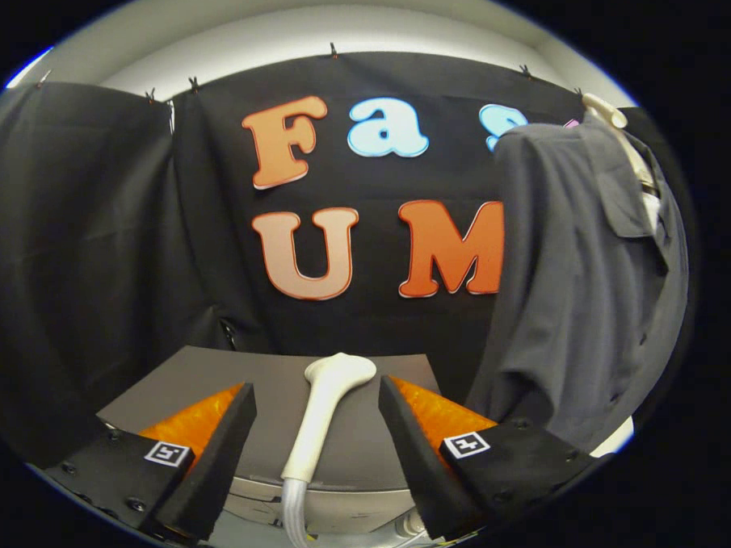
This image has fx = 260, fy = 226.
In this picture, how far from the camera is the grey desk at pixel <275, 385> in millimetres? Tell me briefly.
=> Maybe 391 mm.
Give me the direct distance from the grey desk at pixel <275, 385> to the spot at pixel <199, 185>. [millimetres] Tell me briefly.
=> About 847 mm apart.
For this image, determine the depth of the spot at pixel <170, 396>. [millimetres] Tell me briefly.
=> About 308 mm.
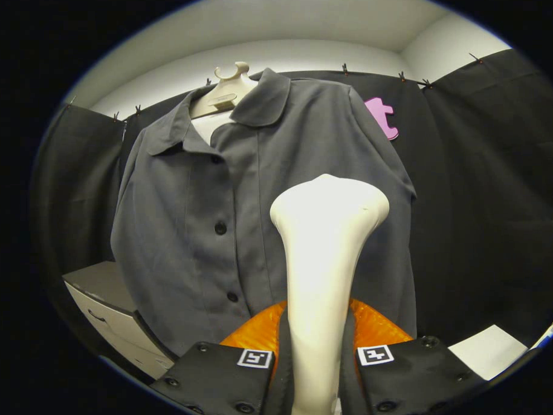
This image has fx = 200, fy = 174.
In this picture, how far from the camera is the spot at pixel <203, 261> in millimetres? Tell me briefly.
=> Maybe 226 mm.
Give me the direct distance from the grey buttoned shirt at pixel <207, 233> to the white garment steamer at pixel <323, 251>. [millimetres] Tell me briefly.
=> About 162 mm apart.
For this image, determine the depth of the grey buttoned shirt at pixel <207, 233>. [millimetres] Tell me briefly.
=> About 228 mm.
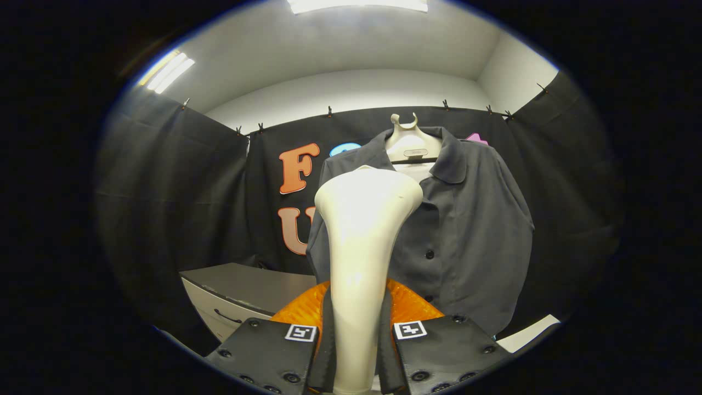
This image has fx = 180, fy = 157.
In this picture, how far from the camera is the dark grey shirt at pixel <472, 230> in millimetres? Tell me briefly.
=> Maybe 269 mm.
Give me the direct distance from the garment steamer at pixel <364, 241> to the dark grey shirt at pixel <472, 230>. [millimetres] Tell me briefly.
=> About 257 mm apart.
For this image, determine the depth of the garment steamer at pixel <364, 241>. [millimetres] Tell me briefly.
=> About 114 mm.
